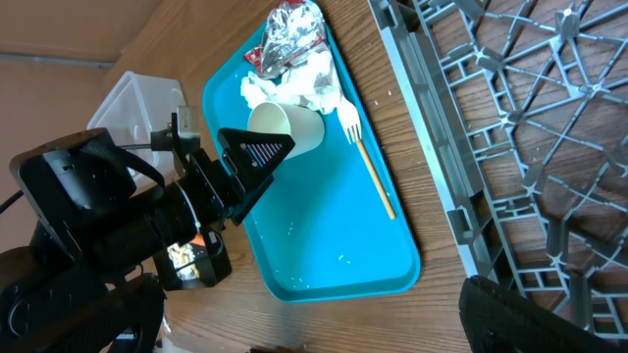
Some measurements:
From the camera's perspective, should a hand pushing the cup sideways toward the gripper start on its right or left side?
Left.

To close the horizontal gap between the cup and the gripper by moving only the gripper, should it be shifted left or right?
Left.

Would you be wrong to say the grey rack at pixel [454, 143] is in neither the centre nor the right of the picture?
Yes.

